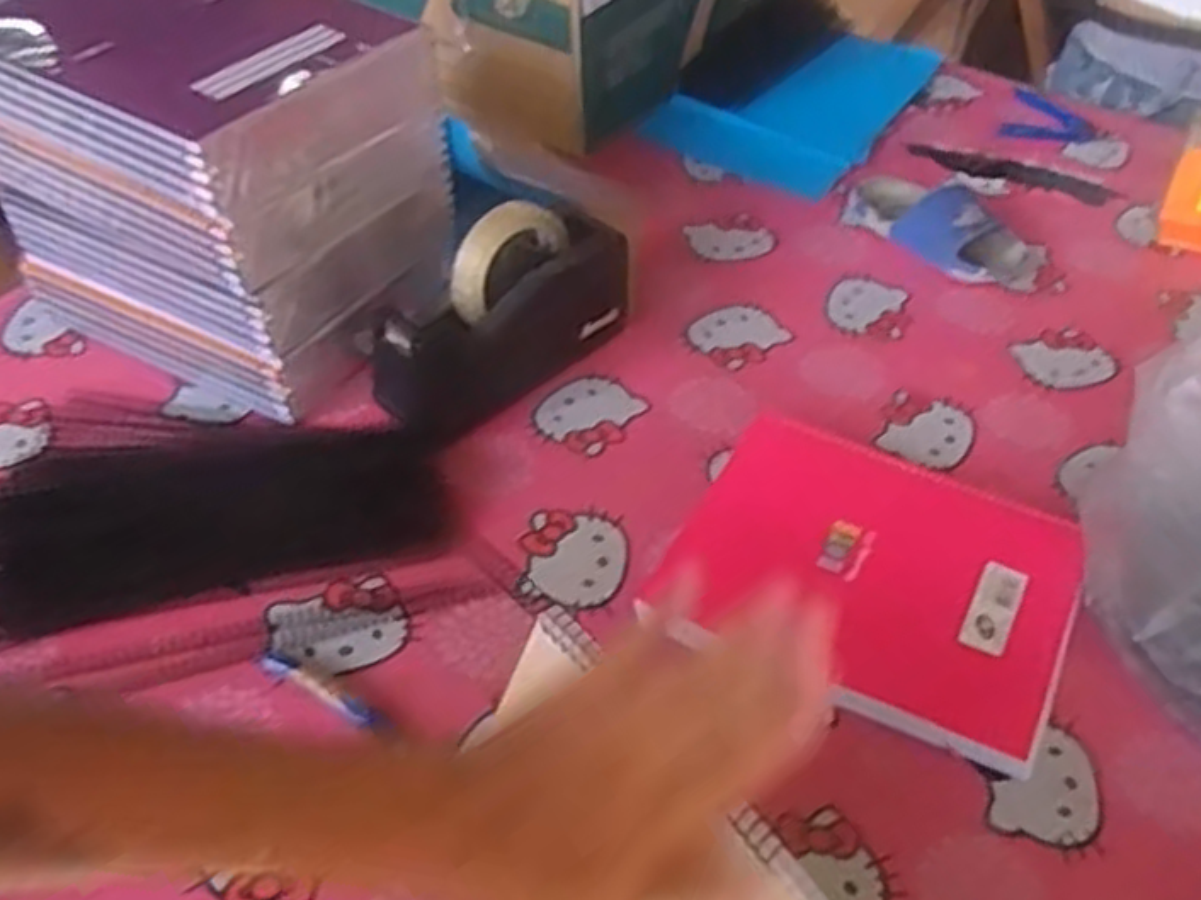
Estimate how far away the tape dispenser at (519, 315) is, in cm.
81.0
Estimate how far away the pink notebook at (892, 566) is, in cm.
71.9
